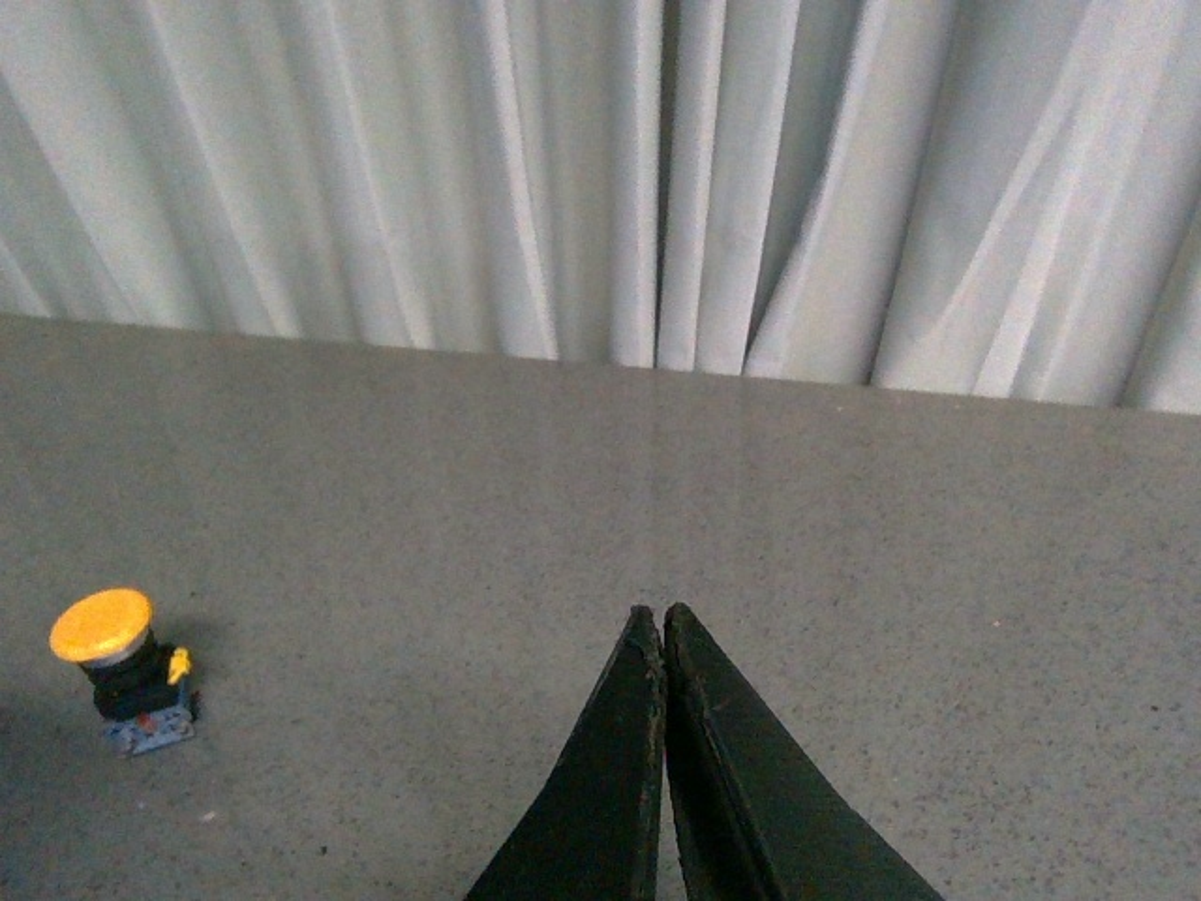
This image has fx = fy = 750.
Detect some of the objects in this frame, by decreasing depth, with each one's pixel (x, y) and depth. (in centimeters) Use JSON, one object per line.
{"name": "white curtain", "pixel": [993, 198], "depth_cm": 47.0}
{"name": "yellow and black toy", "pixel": [145, 701], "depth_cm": 31.6}

